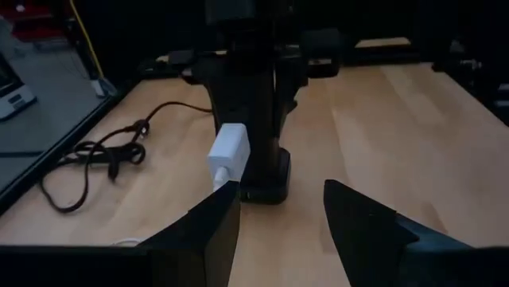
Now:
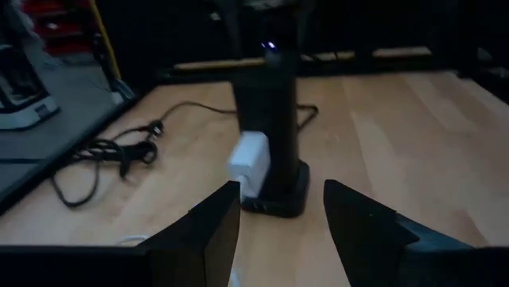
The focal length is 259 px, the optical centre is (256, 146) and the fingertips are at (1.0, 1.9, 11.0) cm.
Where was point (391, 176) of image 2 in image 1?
[368, 169]
